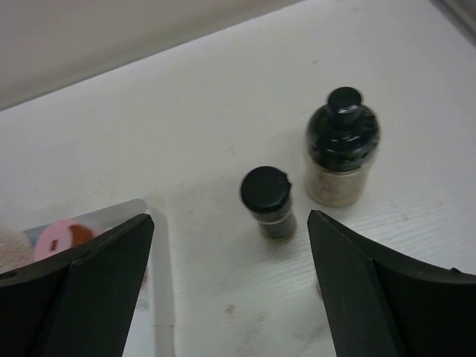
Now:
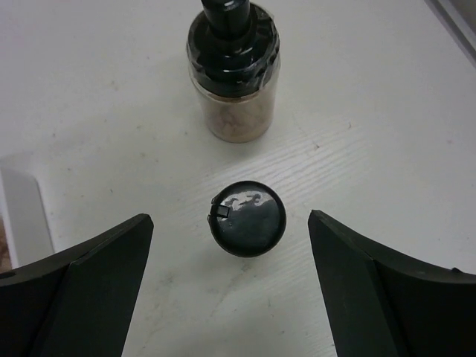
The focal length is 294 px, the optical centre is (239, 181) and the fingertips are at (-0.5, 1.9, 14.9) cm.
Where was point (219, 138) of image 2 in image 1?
[314, 201]
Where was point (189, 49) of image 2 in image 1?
[309, 134]
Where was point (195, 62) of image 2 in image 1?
[314, 144]
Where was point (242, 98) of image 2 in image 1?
[345, 173]
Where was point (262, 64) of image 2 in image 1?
[366, 149]
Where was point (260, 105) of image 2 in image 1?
[356, 179]
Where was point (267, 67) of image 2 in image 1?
[370, 151]
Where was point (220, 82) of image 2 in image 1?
[330, 160]
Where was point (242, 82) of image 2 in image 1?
[348, 161]
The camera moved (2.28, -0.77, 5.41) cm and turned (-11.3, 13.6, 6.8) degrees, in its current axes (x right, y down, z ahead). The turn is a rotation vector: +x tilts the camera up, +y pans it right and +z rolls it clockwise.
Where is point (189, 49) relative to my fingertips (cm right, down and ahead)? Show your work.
Match in image 1: (309, 134)
Lens distortion: small
Corrected for the turn = (309, 134) rotated by (11.3, -13.6, -6.8) degrees = (230, 70)
Disparity in x = 230 - 189 = 41 px
Pixels from centre = 230 - 239 = -9 px
Depth = (focal length * move right - pixels from centre * move ahead) / disparity = (294 * 2.28 - (-9) * 5.41) / 41 = (670.32 - (-48.69)) / 41 = 719.01 / 41 = 17.5 cm
Right of the camera = (x - centre x) * depth / focal length = (189 - 239) * 17.5 / 294 = -3.0 cm
Down from the camera = (y - centre y) * depth / focal length = (49 - 181) * 17.5 / 294 = -7.9 cm
Offset = (right, down, depth) - fingertips = (-3.0, -7.9, 17.5) - (-0.5, 1.9, 14.9) = (-2.5, -9.8, 2.6) cm
Is that point where the fingertips would close? no
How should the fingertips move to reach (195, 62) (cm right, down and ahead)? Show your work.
Match in image 1: (314, 144)
Lens distortion: small
Corrected for the turn = (314, 144) rotated by (11.3, -13.6, -6.8) degrees = (236, 80)
Disparity in x = 236 - 195 = 41 px
Pixels from centre = 236 - 239 = -3 px
Depth = (focal length * move right - pixels from centre * move ahead) / disparity = (294 * 2.28 - (-3) * 5.41) / 41 = (670.32 - (-16.23)) / 41 = 686.55 / 41 = 16.7 cm
Right of the camera = (x - centre x) * depth / focal length = (195 - 239) * 16.7 / 294 = -2.5 cm
Down from the camera = (y - centre y) * depth / focal length = (62 - 181) * 16.7 / 294 = -6.8 cm
Offset = (right, down, depth) - fingertips = (-2.5, -6.8, 16.7) - (-0.5, 1.9, 14.9) = (-2.0, -8.7, 1.8) cm
Is that point where the fingertips would close? no
